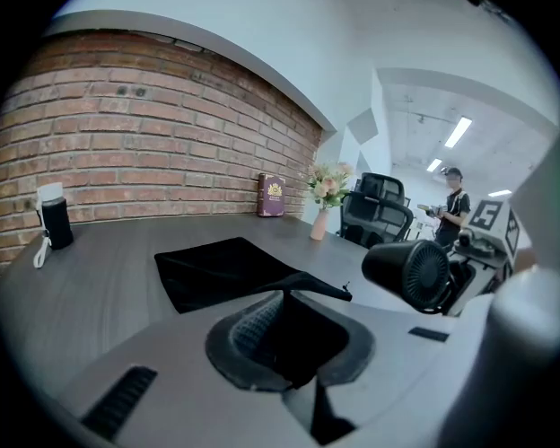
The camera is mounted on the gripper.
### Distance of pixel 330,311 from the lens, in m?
The range from the camera to pixel 330,311 is 0.069 meters.

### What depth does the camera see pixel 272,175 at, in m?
Seen from the camera, pixel 272,175 lies at a depth of 0.691 meters.

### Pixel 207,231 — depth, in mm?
Pixel 207,231 has a depth from the camera of 424 millimeters.

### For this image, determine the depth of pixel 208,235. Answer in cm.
Along the camera's viewing axis, pixel 208,235 is 39.9 centimeters out.

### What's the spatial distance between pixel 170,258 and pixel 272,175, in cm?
From pixel 170,258 to pixel 272,175 it is 59.0 centimeters.

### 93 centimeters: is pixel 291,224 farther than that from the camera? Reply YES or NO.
NO

